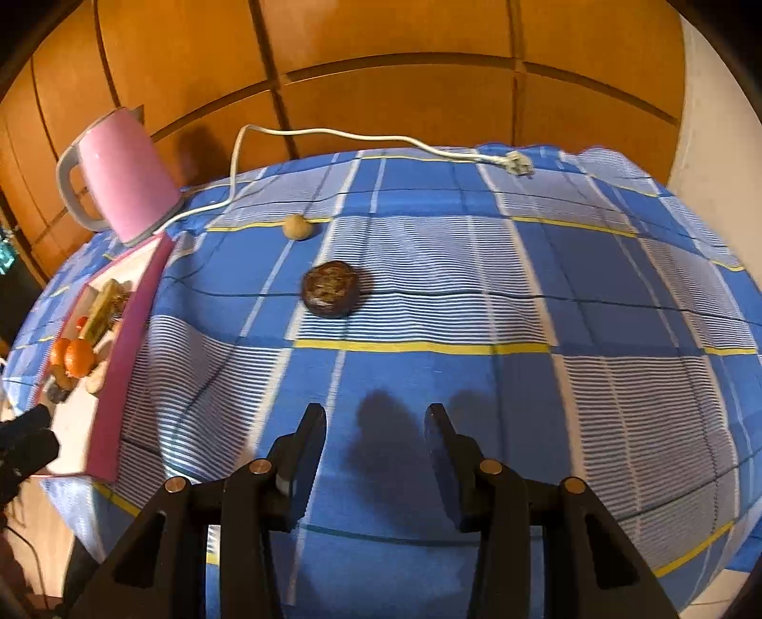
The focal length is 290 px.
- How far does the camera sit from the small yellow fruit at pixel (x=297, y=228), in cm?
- 25.6cm
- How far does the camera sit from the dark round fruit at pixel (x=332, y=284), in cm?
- 18.8cm
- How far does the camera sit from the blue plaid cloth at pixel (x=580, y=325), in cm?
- 16.6cm
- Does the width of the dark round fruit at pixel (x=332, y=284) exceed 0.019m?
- Yes
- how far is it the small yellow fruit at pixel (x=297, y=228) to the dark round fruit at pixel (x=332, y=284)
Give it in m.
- 0.104m
